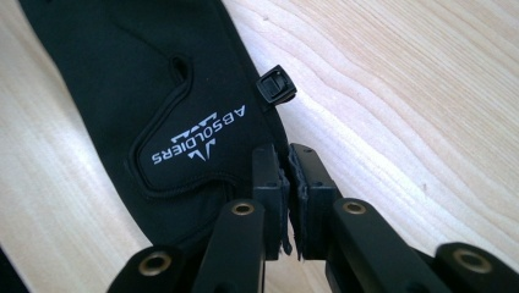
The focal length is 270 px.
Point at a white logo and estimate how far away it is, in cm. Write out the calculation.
Location: (197, 138)
Edge pixels: (194, 125), (210, 153)
Size in pixels = sqrt((210 - 194)^2 + (153 - 125)^2) = 32 px
Actual size ≈ 1.7 cm
Depth = focal length * actual size / size in pixels = 270 * 1.7 / 32 = 14.3 cm
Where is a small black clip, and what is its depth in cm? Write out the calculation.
Location: (276, 88)
Edge pixels: (267, 74), (286, 101)
Size in pixels = sqrt((286 - 267)^2 + (101 - 74)^2) = 33 px
Actual size ≈ 1.5 cm
Depth = focal length * actual size / size in pixels = 270 * 1.5 / 33 = 12.3 cm
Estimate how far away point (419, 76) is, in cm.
19.5
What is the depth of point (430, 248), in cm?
16.5
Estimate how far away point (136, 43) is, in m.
0.164
